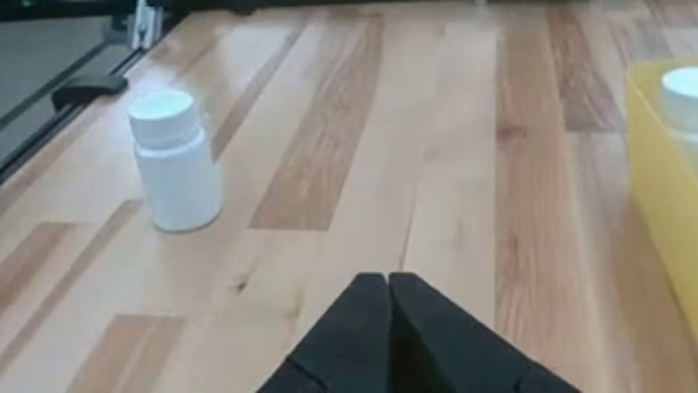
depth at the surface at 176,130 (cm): 37
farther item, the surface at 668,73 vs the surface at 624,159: surface at 624,159
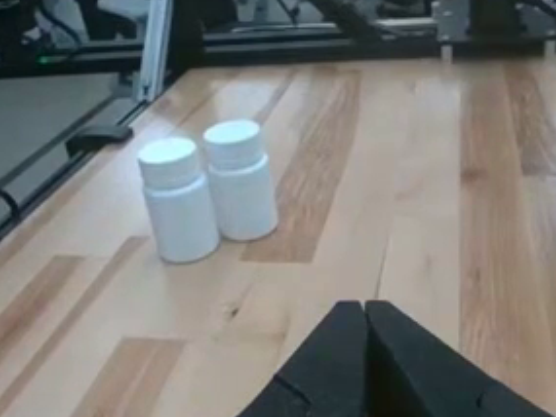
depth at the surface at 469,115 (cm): 55
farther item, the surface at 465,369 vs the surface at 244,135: surface at 244,135
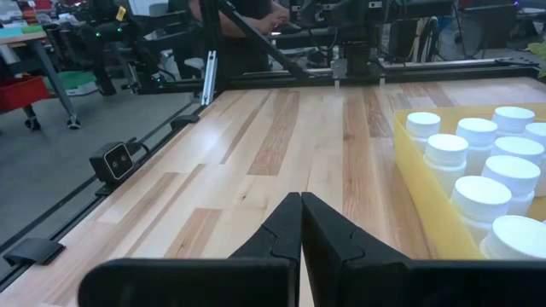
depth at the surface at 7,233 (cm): 153
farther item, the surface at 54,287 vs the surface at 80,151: surface at 80,151
